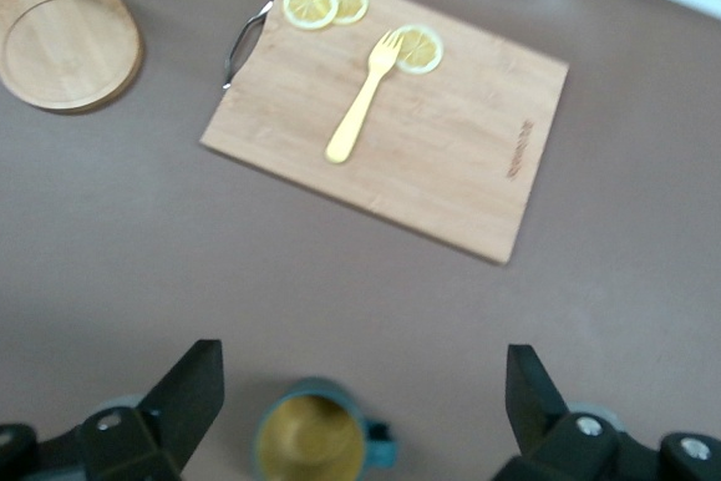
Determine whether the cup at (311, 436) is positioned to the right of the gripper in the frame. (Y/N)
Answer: N
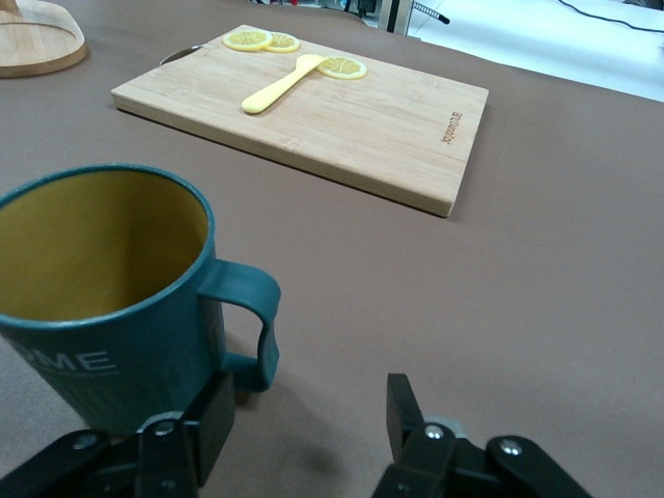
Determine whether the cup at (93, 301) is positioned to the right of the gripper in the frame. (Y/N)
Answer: N
